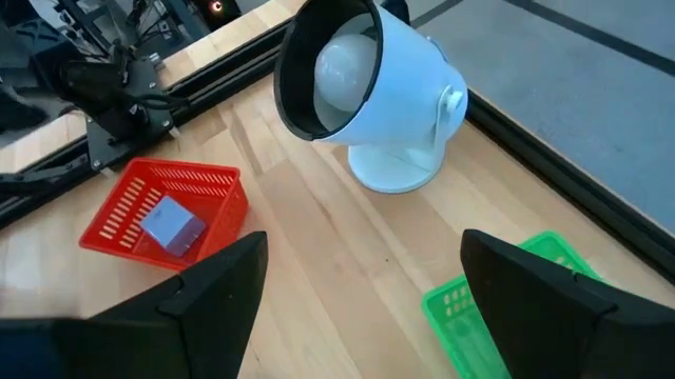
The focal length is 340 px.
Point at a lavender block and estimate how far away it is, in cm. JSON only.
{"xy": [169, 227], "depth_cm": 36.8}
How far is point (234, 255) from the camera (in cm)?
8.5
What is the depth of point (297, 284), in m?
0.332
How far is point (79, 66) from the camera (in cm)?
38.4
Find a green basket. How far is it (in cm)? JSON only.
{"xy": [470, 334], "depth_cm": 27.4}
